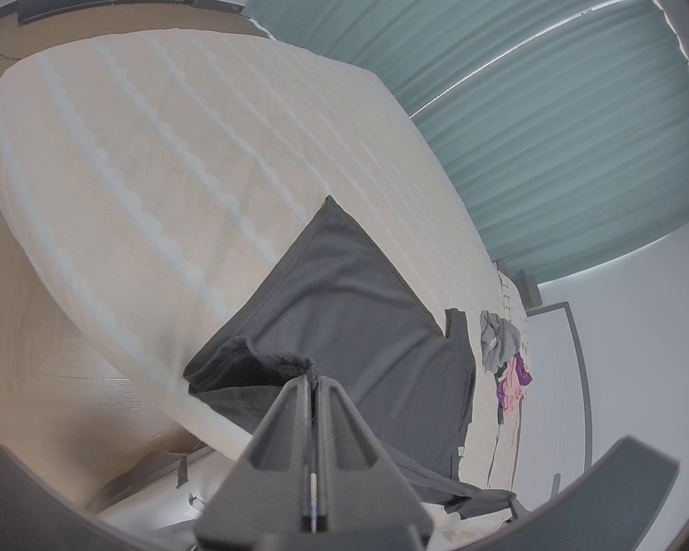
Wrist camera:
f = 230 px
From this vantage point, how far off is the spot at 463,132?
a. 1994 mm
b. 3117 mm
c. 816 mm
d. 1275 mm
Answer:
d. 1275 mm
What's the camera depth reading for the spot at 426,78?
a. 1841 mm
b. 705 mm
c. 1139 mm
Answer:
c. 1139 mm
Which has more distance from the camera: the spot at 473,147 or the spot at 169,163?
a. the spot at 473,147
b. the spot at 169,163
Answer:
a. the spot at 473,147
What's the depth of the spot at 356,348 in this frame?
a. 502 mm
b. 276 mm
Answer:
b. 276 mm
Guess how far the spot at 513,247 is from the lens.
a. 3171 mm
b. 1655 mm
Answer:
b. 1655 mm
